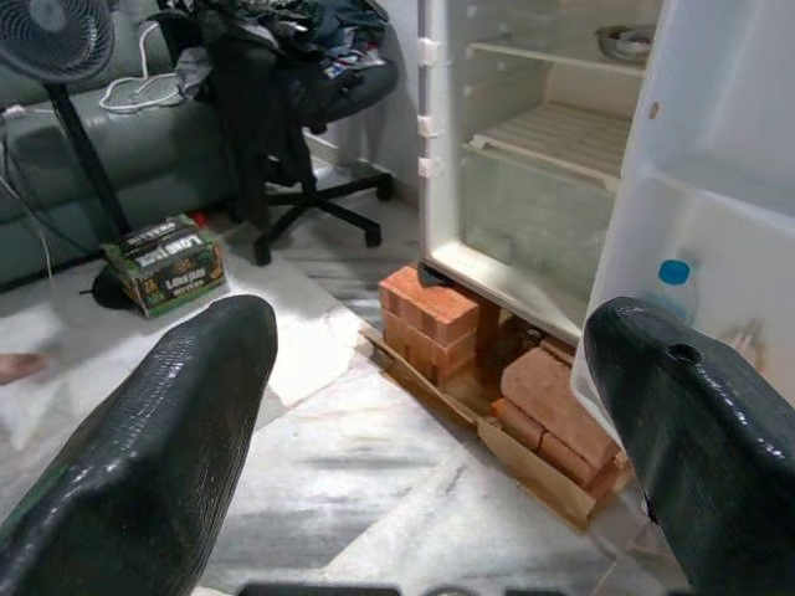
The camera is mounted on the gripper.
The span of the green box near (167, 263) from edge to edge is 23.5 centimeters.
The distance from the camera to the green box near (167, 263) comes out to 120.9 centimeters.
